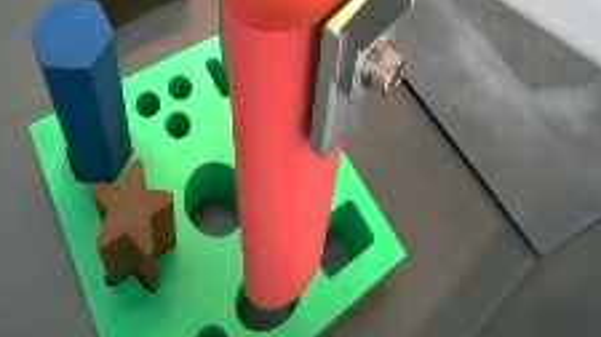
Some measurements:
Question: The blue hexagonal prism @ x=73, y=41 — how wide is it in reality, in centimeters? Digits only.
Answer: 4.1

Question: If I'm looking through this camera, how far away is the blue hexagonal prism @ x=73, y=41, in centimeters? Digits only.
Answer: 25.9

